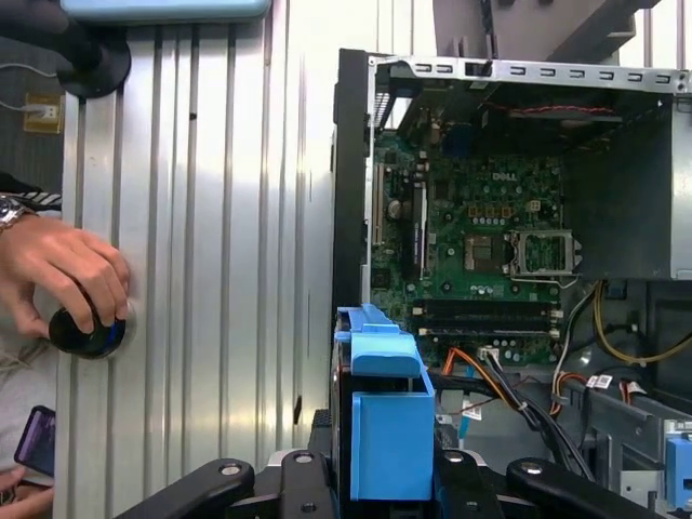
how far between point [609, 103] and the round knob at [87, 332]
[centimetres] A rough figure will do.
Answer:
49 cm
Determine whether point [165, 121] is located at a distance greater than 20 cm from the camera.
Answer:
Yes
Point [242, 453] and point [30, 433]: which one is nearer to the camera?
Answer:
Point [242, 453]
